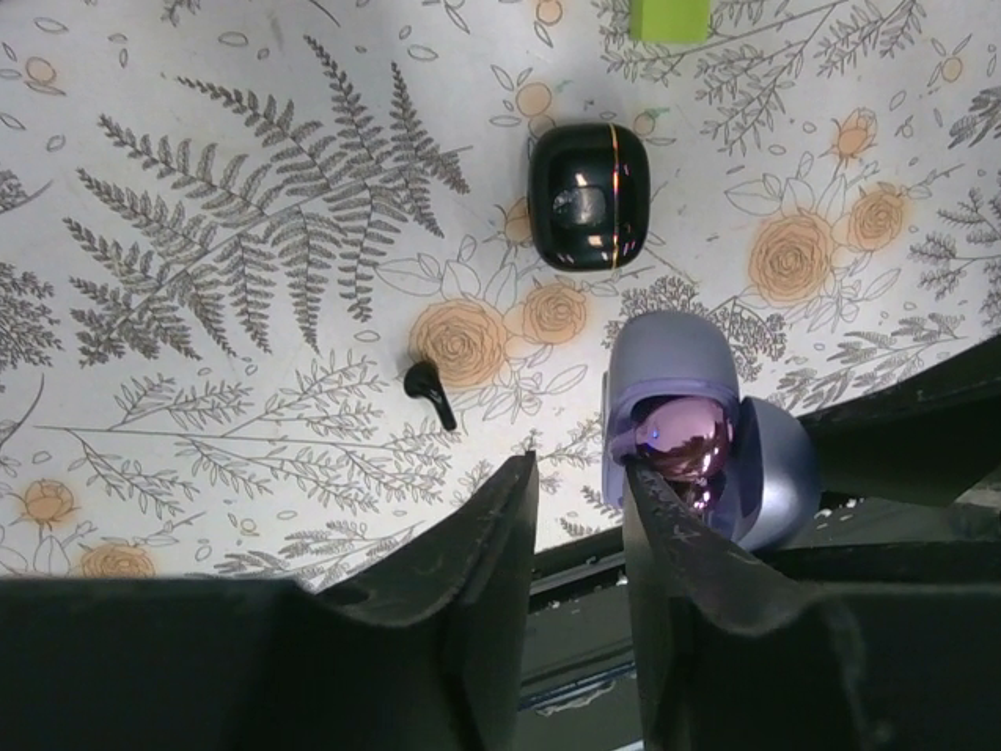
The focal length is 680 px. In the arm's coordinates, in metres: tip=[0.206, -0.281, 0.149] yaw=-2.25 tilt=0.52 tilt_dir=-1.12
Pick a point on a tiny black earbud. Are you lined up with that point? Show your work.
Tiny black earbud: at (420, 377)
Where the gripper would land: (500, 298)
Error right in the image ≈ -0.034 m
Error up in the image ≈ -0.026 m
Image right, in the arm's axes = (cos(yaw), sin(yaw)) = (cos(-2.25), sin(-2.25)) = (-0.628, -0.778)
Image up, in the arm's axes = (-sin(yaw), cos(yaw)) = (0.778, -0.628)
Move = error right * image right + error up * image up = -0.034 * (-0.628, -0.778) + (-0.026) * (0.778, -0.628) = (0.001, 0.043) m
Target = tip + move = (0.206, -0.281) + (0.001, 0.043) = (0.207, -0.238) m
Length of the move = sqrt(0.001^2 + 0.043^2) = 0.043 m
Lined up (within 0.02 m)? 0.043 >= 0.02, so no
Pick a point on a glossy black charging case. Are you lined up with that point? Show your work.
Glossy black charging case: at (586, 161)
Where the gripper would land: (500, 298)
Error right in the image ≈ 0.029 m
Error up in the image ≈ 0.054 m
Image right, in the arm's axes = (cos(yaw), sin(yaw)) = (cos(-2.25), sin(-2.25)) = (-0.628, -0.778)
Image up, in the arm's axes = (-sin(yaw), cos(yaw)) = (0.778, -0.628)
Move = error right * image right + error up * image up = 0.029 * (-0.628, -0.778) + 0.054 * (0.778, -0.628) = (0.024, -0.056) m
Target = tip + move = (0.206, -0.281) + (0.024, -0.056) = (0.230, -0.337) m
Length of the move = sqrt(0.024^2 + (-0.056)^2) = 0.061 m
Lined up (within 0.02 m)? 0.061 >= 0.02, so no
